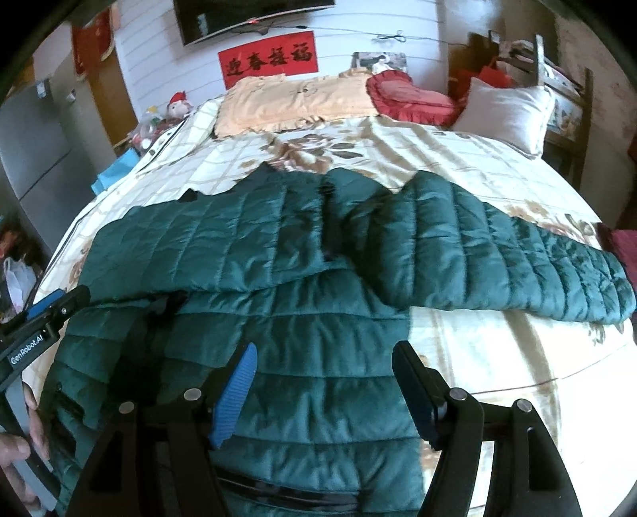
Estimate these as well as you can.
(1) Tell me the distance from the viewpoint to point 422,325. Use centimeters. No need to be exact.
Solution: About 19 cm.
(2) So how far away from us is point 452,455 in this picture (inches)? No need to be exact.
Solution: About 2 in.
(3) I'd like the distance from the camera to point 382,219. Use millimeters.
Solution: About 202 mm.
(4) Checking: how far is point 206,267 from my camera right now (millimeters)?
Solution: About 209 mm.
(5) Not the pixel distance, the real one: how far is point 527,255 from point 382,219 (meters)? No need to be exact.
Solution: About 0.17 m.
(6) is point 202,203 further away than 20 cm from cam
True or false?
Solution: True.
